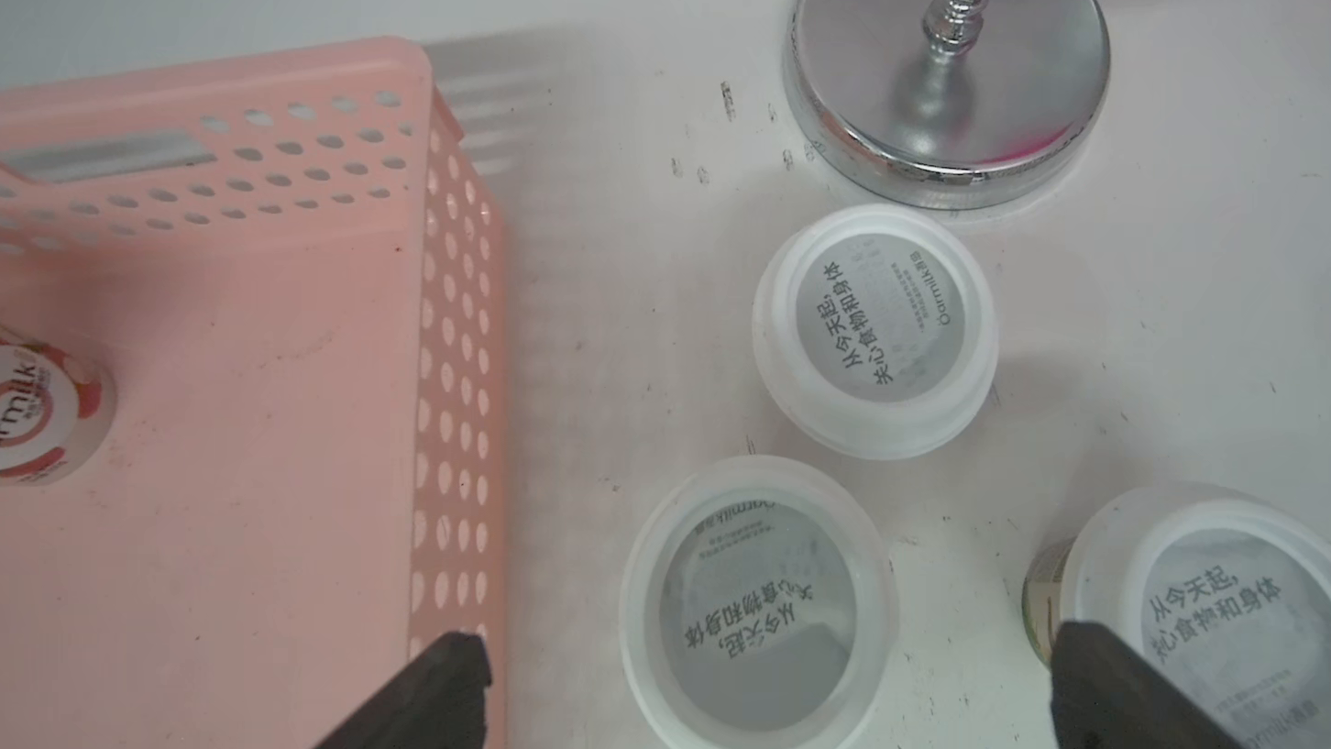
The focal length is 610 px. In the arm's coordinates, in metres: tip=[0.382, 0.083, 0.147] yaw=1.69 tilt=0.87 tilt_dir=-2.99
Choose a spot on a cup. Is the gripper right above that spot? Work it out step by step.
Cup: at (754, 620)
Where the gripper would land: (743, 622)
Gap right in the picture ~ 0.003 m
Gap up in the picture ~ 0.001 m
Picture right, in the arm's axes = (cos(yaw), sin(yaw)) = (cos(1.69), sin(1.69)) = (-0.119, 0.993)
Picture up, in the arm's axes = (-sin(yaw), cos(yaw)) = (-0.993, -0.119)
Move = gap right * picture right + gap up * picture up = 0.003 * (-0.119, 0.993) + 0.001 * (-0.993, -0.119) = (-0.001, 0.003) m
New position = tip + move = (0.382, 0.083) + (-0.001, 0.003) = (0.381, 0.086) m
Length of the move = sqrt((-0.001)**2 + 0.003**2) = 0.003 m
Lined up (within 0.02 m)? 0.003 < 0.02, so yes
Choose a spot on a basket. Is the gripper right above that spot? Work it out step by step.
Basket: at (450, 316)
Where the gripper would land: (743, 622)
Gap right in the picture ~ -0.096 m
Gap up in the picture ~ 0.081 m
Picture right, in the arm's axes = (cos(yaw), sin(yaw)) = (cos(1.69), sin(1.69)) = (-0.119, 0.993)
Picture up, in the arm's axes = (-sin(yaw), cos(yaw)) = (-0.993, -0.119)
Move = gap right * picture right + gap up * picture up = -0.096 * (-0.119, 0.993) + 0.081 * (-0.993, -0.119) = (-0.069, -0.105) m
New position = tip + move = (0.382, 0.083) + (-0.069, -0.105) = (0.313, -0.022) m
Length of the move = sqrt((-0.069)**2 + (-0.105)**2) = 0.126 m
Lined up (within 0.02 m)? 0.126 >= 0.02, so no
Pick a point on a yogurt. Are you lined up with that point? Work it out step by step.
Yogurt: at (7, 414)
Where the gripper would land: (743, 622)
Gap right in the picture ~ -0.251 m
Gap up in the picture ~ 0.054 m
Picture right, in the arm's axes = (cos(yaw), sin(yaw)) = (cos(1.69), sin(1.69)) = (-0.119, 0.993)
Picture up, in the arm's axes = (-sin(yaw), cos(yaw)) = (-0.993, -0.119)
Move = gap right * picture right + gap up * picture up = -0.251 * (-0.119, 0.993) + 0.054 * (-0.993, -0.119) = (-0.024, -0.256) m
New position = tip + move = (0.382, 0.083) + (-0.024, -0.256) = (0.358, -0.173) m
Length of the move = sqrt((-0.024)**2 + (-0.256)**2) = 0.257 m
Lined up (within 0.02 m)? 0.257 >= 0.02, so no
